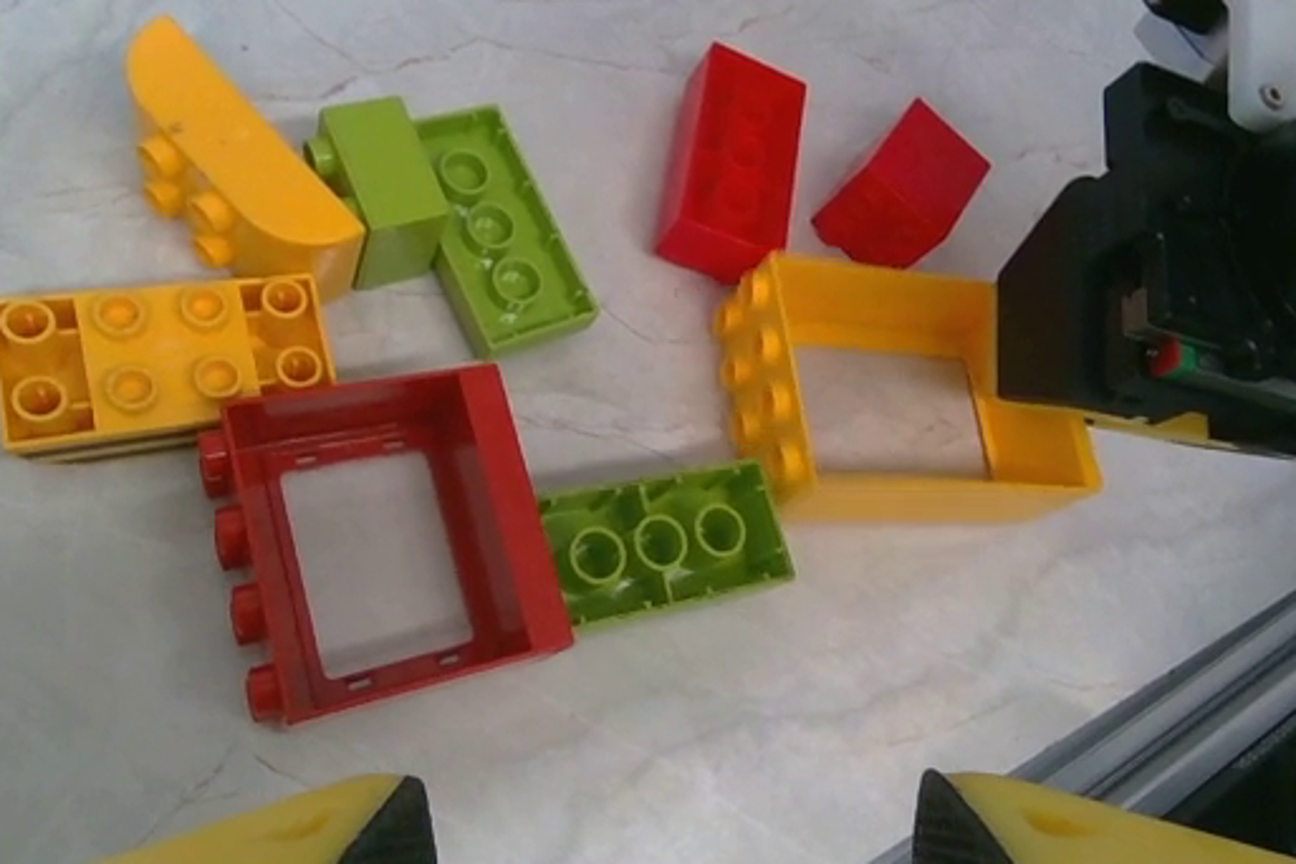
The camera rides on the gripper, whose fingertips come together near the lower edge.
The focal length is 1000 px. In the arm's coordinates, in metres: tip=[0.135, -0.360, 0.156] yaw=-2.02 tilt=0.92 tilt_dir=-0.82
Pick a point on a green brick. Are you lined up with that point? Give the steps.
Green brick: pixel (675, 539)
Going straight down, the gripper lands at: (390, 840)
Gap right in the picture ≈ 0.056 m
Gap up in the picture ≈ 0.067 m
Picture right, in the arm's axes = (cos(yaw), sin(yaw)) = (cos(-2.02), sin(-2.02)) = (-0.434, -0.901)
Picture up, in the arm's axes = (-sin(yaw), cos(yaw)) = (0.901, -0.434)
Move = gap right × picture right + gap up × picture up = 0.056 × (-0.434, -0.901) + 0.067 × (0.901, -0.434) = (0.036, -0.080) m
Target = tip + move = (0.135, -0.360) + (0.036, -0.080) = (0.171, -0.440) m
Length of the move = √(0.036² + (-0.080)²) = 0.088 m
Lined up (within 0.02 m)? 0.088 ≥ 0.02, so no
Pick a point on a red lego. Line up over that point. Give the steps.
Red lego: pixel (453, 413)
Going straight down, the gripper lands at: (390, 840)
Gap right in the picture ≈ 0.000 m
Gap up in the picture ≈ 0.089 m
Picture right, in the arm's axes = (cos(yaw), sin(yaw)) = (cos(-2.02), sin(-2.02)) = (-0.434, -0.901)
Picture up, in the arm's axes = (-sin(yaw), cos(yaw)) = (0.901, -0.434)
Move = gap right × picture right + gap up × picture up = 0.000 × (-0.434, -0.901) + 0.089 × (0.901, -0.434) = (0.080, -0.039) m
Target = tip + move = (0.135, -0.360) + (0.080, -0.039) = (0.215, -0.399) m
Length of the move = √(0.080² + (-0.039)²) = 0.089 m
Lined up to begin with (within 0.02 m)? 0.089 ≥ 0.02, so no
